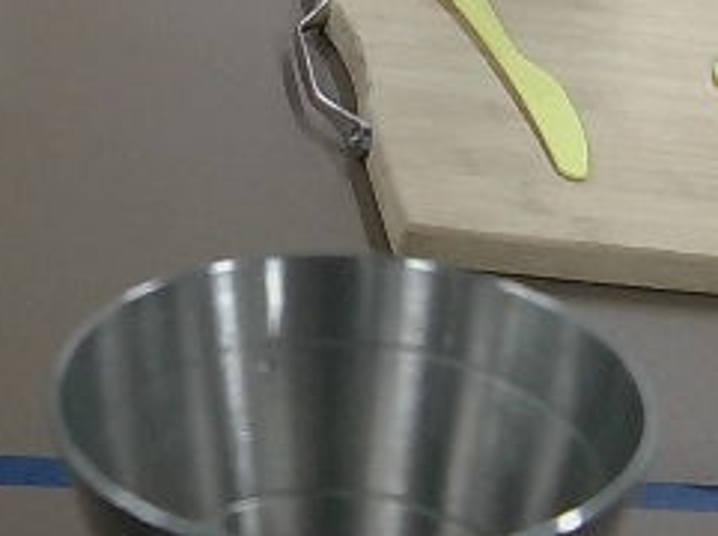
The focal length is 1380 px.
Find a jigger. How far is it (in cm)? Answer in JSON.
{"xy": [359, 466], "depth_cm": 14.5}
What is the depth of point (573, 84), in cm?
57.1
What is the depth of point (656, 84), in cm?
58.5
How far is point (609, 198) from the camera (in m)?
0.50
